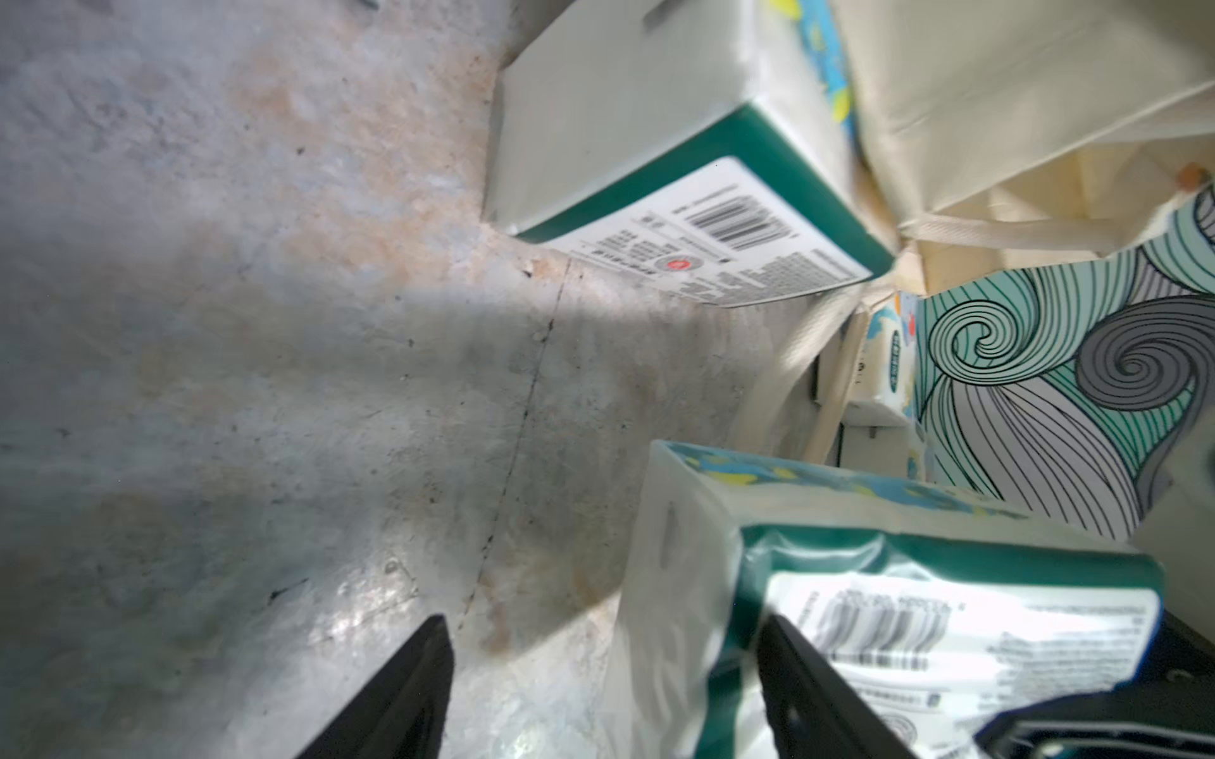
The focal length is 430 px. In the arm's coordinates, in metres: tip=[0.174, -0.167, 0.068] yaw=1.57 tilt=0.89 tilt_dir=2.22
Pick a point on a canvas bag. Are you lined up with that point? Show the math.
Canvas bag: pixel (1035, 112)
Where the gripper would land if lowered straight down: (470, 557)
Error right in the picture ≈ 0.090 m
Error up in the picture ≈ 0.118 m
Picture right, in the arm's axes = (cos(yaw), sin(yaw)) = (cos(1.57), sin(1.57)) = (0.001, 1.000)
Picture up, in the arm's axes = (-sin(yaw), cos(yaw)) = (-1.000, 0.001)
Move = error right × picture right + error up × picture up = 0.090 × (0.001, 1.000) + 0.118 × (-1.000, 0.001) = (-0.118, 0.090) m
Goal = tip + move = (0.174, -0.167) + (-0.118, 0.090) = (0.056, -0.077) m
Length of the move = √((-0.118)² + 0.090²) = 0.148 m
Lined up (within 0.02 m)? 0.148 ≥ 0.02, so no
